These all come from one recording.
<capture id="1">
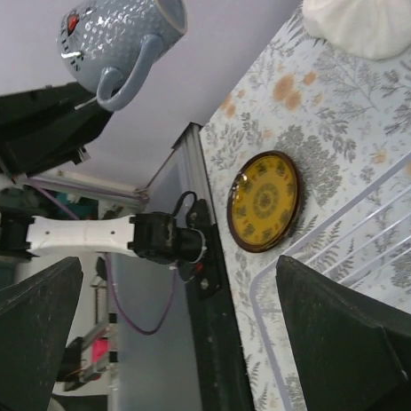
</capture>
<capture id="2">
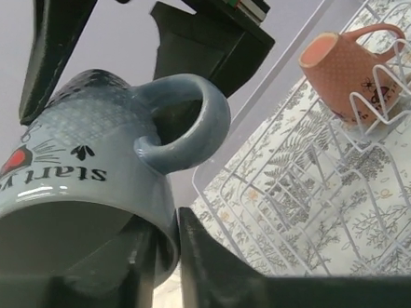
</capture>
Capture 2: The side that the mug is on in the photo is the left.
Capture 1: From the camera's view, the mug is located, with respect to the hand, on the left.
